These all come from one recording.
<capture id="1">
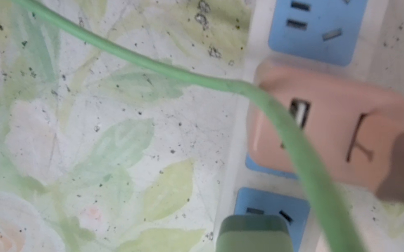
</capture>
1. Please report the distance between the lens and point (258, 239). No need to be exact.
9 cm
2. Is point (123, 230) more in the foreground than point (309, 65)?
no
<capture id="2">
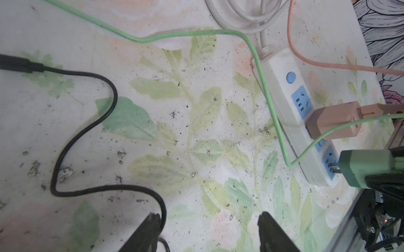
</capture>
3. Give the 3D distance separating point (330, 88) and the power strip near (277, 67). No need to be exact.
19 cm
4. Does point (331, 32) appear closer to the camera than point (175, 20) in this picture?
no
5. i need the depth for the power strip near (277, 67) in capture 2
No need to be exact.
20 cm
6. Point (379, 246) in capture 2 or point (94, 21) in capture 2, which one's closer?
point (94, 21) in capture 2
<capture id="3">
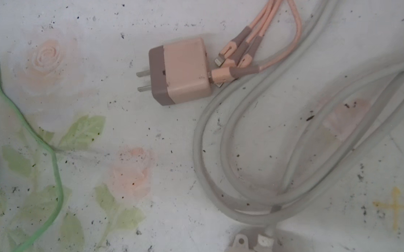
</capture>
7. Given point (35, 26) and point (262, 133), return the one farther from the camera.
point (35, 26)
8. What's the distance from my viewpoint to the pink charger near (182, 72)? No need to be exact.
19 cm
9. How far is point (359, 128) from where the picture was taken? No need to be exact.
19 cm
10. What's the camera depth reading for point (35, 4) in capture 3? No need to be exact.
27 cm
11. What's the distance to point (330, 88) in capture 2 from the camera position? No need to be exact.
32 cm
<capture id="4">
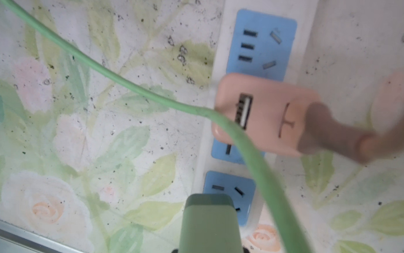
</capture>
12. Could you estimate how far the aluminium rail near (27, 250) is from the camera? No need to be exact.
19 cm
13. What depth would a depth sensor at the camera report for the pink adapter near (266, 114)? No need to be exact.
7 cm
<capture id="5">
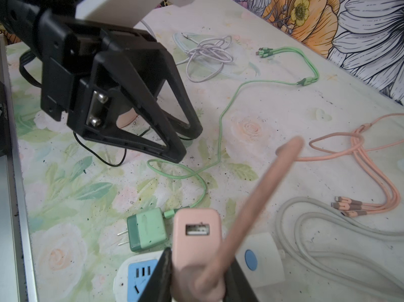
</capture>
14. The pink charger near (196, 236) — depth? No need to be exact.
8 cm
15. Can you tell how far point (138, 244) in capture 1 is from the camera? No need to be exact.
17 cm
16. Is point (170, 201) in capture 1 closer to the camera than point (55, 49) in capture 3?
yes
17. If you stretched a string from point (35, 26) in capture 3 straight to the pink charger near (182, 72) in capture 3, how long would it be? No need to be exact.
19 cm
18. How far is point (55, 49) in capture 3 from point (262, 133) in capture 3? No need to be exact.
22 cm
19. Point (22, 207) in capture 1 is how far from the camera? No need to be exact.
18 cm
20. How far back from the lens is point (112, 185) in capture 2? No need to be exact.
14 cm
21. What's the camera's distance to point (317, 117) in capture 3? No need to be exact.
18 cm
